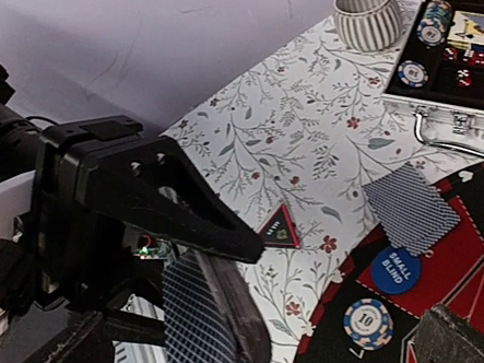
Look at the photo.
sideways offset of the striped poker chip at <368, 323> from fingertips (inches; count right as positive): +3.7
the small black triangular marker at <278, 233> left-right relation to gripper: right
fingertips to the striped poker chip at <368, 323> along approach axis (inches): 5.2
